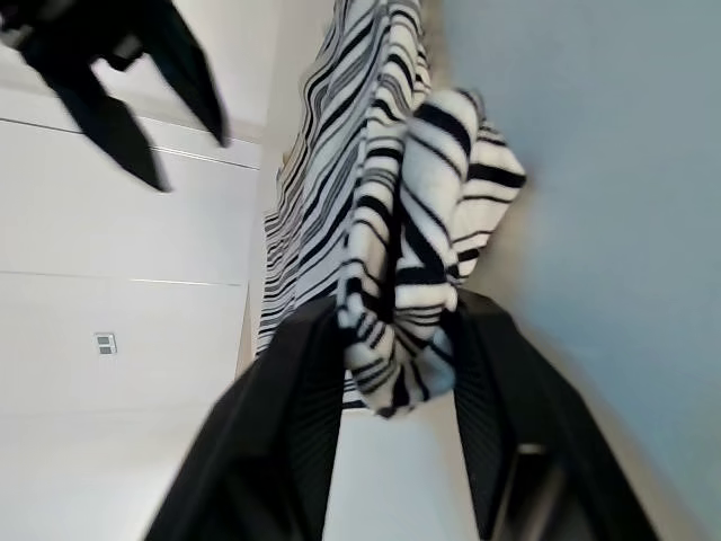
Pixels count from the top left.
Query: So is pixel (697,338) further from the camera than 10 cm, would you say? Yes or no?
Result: No.
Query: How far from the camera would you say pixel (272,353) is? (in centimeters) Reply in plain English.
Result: Maybe 6.4 cm.
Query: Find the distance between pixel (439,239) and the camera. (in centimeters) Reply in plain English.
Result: I'd say 7.3 cm.
